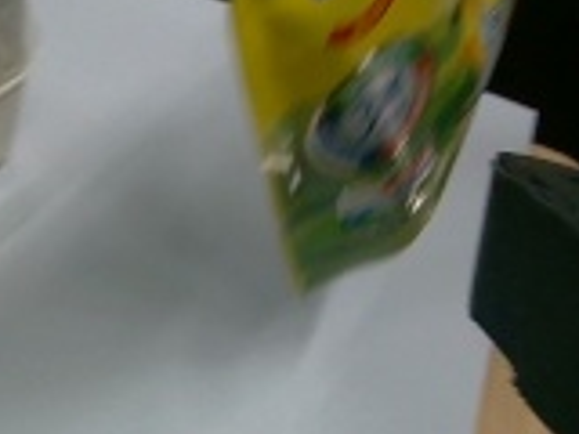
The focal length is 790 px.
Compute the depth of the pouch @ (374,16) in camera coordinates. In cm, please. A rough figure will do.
21 centimeters

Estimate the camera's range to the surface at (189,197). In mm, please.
366 millimeters

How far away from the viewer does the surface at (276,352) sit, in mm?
305 millimeters

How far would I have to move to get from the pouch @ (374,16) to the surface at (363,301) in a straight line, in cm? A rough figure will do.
16 centimeters

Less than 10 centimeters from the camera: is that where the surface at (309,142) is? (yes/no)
No

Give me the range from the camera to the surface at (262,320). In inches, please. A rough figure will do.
12 inches

